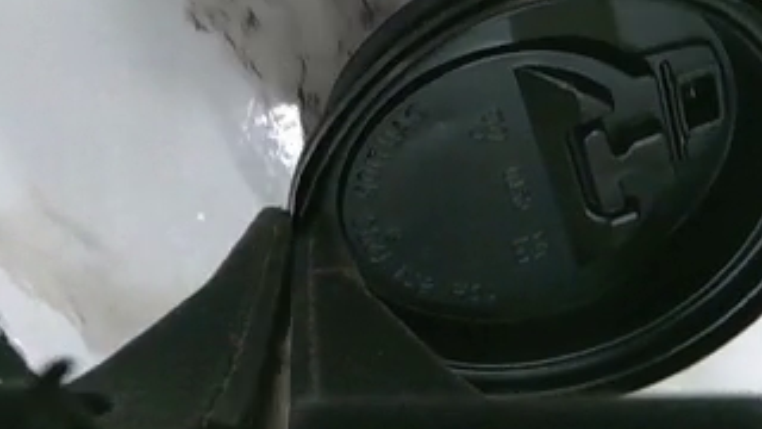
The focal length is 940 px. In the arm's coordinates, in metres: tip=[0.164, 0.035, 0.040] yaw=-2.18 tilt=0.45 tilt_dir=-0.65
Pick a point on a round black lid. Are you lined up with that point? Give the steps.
Round black lid: pixel (570, 160)
Going straight down, the gripper lands at: (297, 147)
Error right in the picture: about 0.046 m
Error up in the picture: about 0.007 m
Picture right, in the arm's axes = (cos(yaw), sin(yaw)) = (cos(-2.18), sin(-2.18)) = (-0.572, -0.820)
Picture up, in the arm's axes = (-sin(yaw), cos(yaw)) = (0.820, -0.572)
Move = error right * picture right + error up * picture up = 0.046 * (-0.572, -0.820) + 0.007 * (0.820, -0.572) = (-0.021, -0.042) m
Goal = tip + move = (0.164, 0.035) + (-0.021, -0.042) = (0.143, -0.007) m
Length of the move = sqrt((-0.021)^2 + (-0.042)^2) = 0.047 m
Lined up (within 0.02 m)? 0.047 >= 0.02, so no
